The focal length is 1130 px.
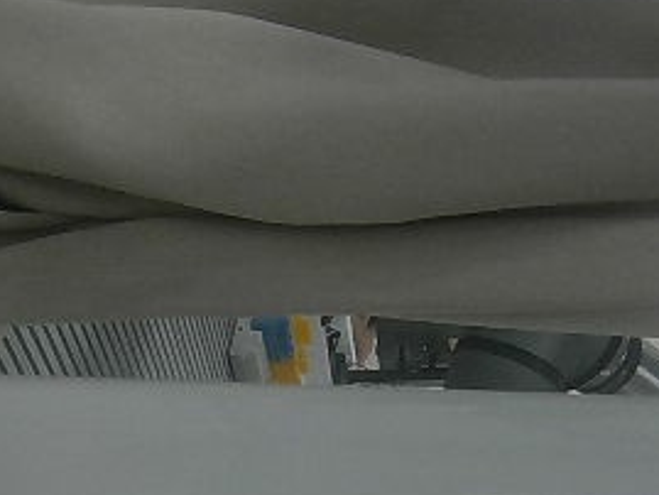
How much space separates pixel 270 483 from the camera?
0.289 m

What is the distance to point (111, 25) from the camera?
0.619 metres

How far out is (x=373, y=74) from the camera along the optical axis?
64.4 cm

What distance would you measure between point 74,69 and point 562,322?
311 mm

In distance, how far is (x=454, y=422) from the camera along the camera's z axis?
0.999 ft

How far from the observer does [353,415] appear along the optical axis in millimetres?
310

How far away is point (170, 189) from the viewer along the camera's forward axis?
24.99 inches

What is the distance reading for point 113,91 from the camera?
0.613 m

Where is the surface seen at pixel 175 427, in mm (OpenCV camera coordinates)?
(-43, 50, 309)

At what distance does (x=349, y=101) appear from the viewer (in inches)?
24.75

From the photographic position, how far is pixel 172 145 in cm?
61.9

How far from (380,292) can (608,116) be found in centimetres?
15.6

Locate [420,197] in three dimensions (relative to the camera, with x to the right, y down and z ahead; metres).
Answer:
(0.050, -0.027, 0.632)

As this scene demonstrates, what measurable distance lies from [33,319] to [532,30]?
339 mm

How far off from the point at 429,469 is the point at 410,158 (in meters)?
0.354

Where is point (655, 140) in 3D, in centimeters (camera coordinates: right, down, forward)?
(17.8, -5.7, 64.1)

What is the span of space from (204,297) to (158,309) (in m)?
0.030

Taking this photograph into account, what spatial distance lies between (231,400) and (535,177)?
0.353m
